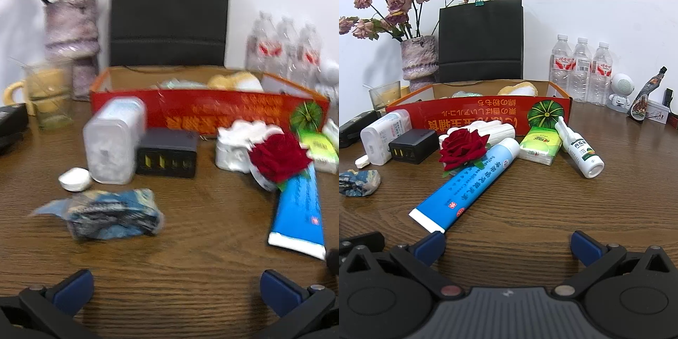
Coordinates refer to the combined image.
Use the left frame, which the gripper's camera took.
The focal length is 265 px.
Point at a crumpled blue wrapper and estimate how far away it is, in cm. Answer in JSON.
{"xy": [113, 214], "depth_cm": 17.6}
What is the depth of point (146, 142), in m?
0.251
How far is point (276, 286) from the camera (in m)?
0.121
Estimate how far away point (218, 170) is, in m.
0.274
